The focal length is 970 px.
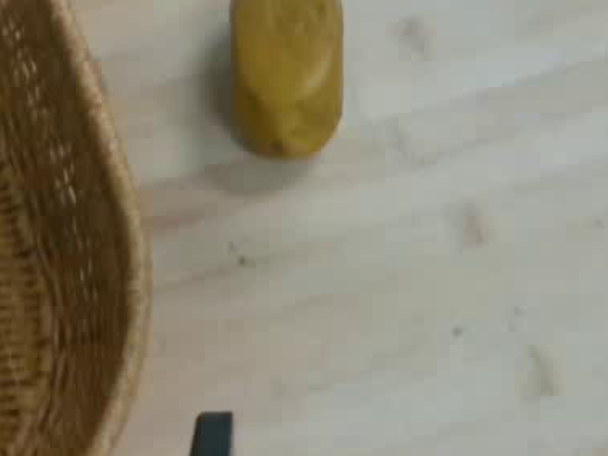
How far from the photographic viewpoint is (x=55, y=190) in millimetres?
410

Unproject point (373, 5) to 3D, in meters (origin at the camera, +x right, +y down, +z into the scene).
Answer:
(0.034, -0.109, 0.484)

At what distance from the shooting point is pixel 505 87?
0.471 m

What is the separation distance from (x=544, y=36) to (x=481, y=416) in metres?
0.189

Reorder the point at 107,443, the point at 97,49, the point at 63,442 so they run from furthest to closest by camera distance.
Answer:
1. the point at 97,49
2. the point at 63,442
3. the point at 107,443

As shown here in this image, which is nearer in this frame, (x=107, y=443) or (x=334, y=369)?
(x=107, y=443)

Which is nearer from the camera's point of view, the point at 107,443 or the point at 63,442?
the point at 107,443

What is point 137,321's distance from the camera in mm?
344

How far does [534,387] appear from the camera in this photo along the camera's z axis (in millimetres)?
423

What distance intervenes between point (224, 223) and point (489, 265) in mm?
121

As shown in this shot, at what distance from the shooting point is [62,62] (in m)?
0.383

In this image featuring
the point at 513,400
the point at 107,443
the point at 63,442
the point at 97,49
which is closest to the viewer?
the point at 107,443

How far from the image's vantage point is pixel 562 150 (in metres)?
0.462

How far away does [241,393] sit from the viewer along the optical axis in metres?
0.417

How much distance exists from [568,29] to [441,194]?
10.8cm

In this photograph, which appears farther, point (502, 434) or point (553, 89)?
point (553, 89)

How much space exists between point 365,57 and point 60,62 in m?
0.154

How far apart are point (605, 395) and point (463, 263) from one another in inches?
3.26

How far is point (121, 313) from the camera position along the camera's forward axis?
35.5 centimetres

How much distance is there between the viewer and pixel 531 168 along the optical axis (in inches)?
18.02

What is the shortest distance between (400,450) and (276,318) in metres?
0.078

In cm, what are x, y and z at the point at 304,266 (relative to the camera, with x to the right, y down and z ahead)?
(0.0, 1.7, 43.7)

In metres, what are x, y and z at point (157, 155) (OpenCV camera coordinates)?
(-0.068, -0.034, 0.452)
